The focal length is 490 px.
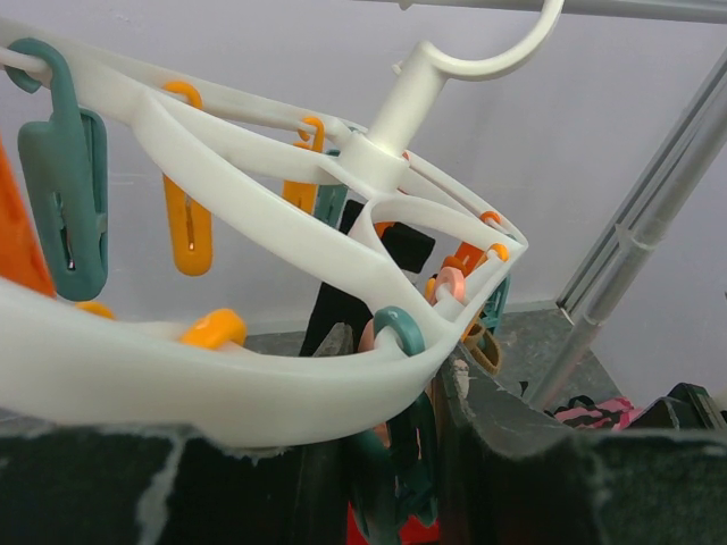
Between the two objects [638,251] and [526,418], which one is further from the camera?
[638,251]

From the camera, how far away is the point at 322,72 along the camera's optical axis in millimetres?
500

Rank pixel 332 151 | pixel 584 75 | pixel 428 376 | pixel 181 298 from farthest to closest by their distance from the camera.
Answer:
pixel 181 298 > pixel 584 75 > pixel 332 151 > pixel 428 376

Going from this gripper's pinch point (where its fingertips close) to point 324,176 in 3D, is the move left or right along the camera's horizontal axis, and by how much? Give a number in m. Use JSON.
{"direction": "left", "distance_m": 0.023}

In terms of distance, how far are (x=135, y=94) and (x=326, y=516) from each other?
11.8 centimetres

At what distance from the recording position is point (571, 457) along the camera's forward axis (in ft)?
0.12

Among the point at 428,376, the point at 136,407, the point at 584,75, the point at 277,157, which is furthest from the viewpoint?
the point at 584,75

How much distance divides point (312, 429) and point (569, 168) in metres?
0.69

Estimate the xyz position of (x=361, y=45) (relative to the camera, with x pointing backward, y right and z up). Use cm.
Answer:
(-49.3, -0.1, 22.7)

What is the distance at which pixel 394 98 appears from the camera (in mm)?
166

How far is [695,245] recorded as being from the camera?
65.7 cm

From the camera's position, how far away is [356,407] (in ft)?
0.27

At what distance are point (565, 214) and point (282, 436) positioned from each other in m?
0.75

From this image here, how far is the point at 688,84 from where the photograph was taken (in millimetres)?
627

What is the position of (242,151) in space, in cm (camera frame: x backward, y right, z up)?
(-15.3, -3.7, 3.7)

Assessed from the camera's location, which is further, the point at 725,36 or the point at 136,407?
the point at 725,36

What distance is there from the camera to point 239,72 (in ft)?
1.58

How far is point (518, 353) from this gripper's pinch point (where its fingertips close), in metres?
0.67

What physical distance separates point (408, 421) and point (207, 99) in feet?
0.40

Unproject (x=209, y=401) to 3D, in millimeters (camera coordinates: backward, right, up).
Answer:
(-67, -20, -17)

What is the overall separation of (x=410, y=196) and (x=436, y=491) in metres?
0.10

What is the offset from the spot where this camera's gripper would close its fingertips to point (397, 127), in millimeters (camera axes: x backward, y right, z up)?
(-18, 2, 69)

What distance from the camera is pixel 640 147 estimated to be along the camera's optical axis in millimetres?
681

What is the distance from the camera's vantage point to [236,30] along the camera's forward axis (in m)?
0.46

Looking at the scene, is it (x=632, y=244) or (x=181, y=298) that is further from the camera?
(x=181, y=298)

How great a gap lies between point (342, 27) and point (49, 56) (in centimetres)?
40.0

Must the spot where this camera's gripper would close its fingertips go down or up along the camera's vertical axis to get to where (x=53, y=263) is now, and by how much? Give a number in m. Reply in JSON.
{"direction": "up", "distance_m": 0.022}
